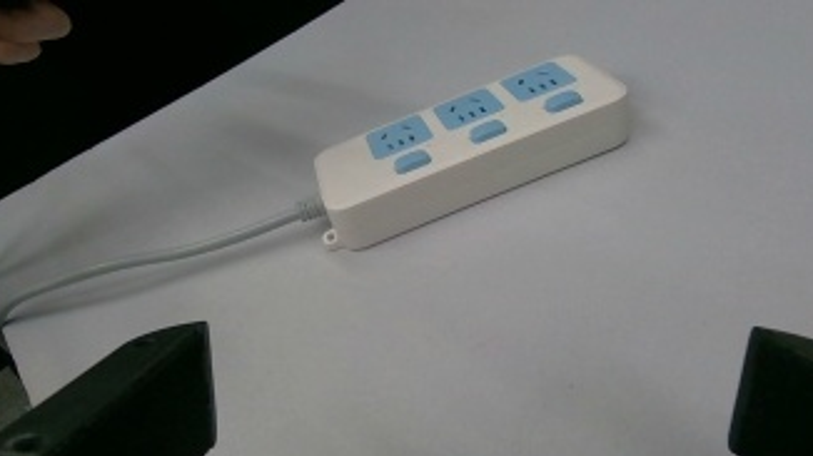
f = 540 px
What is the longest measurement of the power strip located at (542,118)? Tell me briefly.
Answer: About 0.161 meters, I think.
